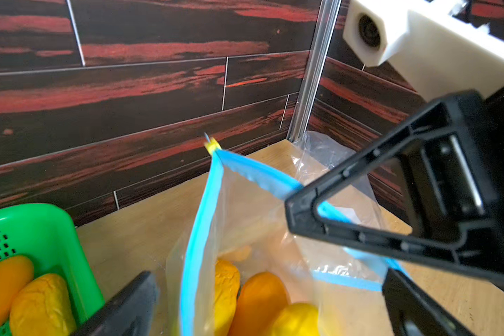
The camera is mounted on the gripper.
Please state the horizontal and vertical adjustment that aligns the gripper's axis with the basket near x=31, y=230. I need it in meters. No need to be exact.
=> 0.30 meters to the left; 0.13 meters down
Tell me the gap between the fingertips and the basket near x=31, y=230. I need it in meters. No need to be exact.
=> 0.37 meters
